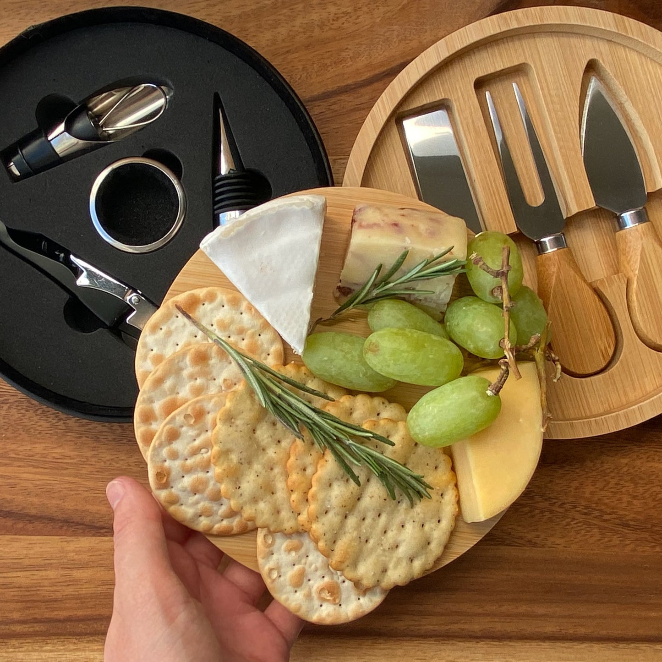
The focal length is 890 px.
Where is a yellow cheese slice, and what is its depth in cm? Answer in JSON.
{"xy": [500, 449], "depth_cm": 34.7}
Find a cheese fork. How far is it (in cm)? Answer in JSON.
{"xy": [556, 261], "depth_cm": 39.4}
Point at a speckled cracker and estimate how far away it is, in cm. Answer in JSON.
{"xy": [380, 518], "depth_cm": 35.8}
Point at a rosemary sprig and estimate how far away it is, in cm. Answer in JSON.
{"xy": [321, 423], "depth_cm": 33.6}
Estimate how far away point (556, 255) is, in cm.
39.4
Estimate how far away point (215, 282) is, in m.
0.36
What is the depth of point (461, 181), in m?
0.40
